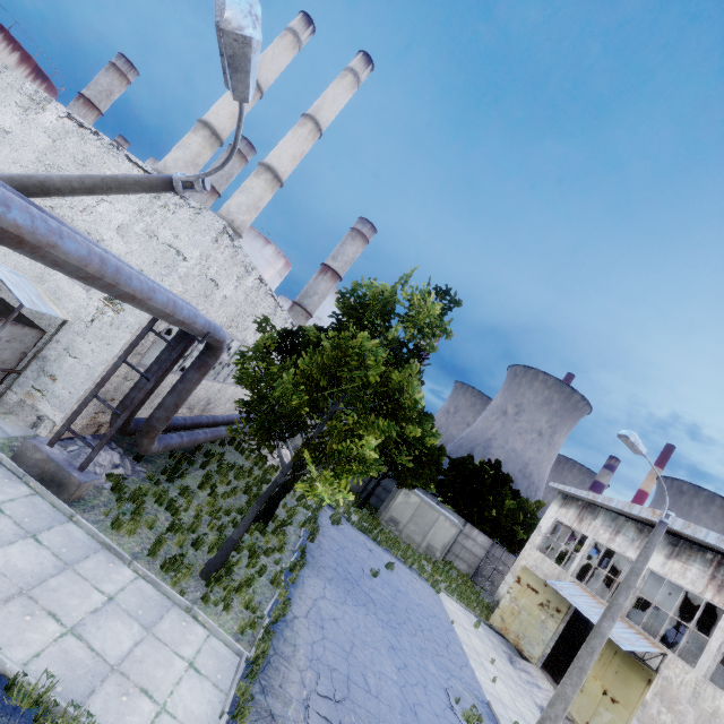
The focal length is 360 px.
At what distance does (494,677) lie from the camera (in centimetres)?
1530

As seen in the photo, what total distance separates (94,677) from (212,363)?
23.9 ft

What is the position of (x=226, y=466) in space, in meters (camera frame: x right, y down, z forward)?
(-6.03, 4.67, 16.16)

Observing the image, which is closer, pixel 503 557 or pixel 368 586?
pixel 368 586

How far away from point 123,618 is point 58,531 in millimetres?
2447

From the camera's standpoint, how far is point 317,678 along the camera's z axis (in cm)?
877

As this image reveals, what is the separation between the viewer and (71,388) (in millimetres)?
10281

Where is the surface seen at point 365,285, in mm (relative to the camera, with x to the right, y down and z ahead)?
(114, -2203, 10445)

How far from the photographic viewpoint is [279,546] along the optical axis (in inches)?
518

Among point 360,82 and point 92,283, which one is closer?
point 92,283

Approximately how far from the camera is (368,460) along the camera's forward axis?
26.9 feet

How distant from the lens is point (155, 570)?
8445mm

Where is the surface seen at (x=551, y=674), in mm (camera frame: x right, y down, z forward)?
(10526, 17376, 20109)

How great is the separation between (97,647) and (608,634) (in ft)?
42.1

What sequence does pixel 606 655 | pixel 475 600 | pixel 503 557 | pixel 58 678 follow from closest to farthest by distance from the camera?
pixel 58 678, pixel 606 655, pixel 475 600, pixel 503 557

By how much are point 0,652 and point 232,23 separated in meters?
8.32

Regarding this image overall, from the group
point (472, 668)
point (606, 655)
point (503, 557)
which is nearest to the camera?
point (472, 668)

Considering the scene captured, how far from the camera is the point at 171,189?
5258 mm

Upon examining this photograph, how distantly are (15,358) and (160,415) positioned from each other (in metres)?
4.19

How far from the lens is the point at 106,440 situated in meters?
8.92

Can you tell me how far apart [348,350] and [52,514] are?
7.60m

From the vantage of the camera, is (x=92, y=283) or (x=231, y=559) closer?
(x=92, y=283)

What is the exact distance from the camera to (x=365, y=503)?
26.7 m
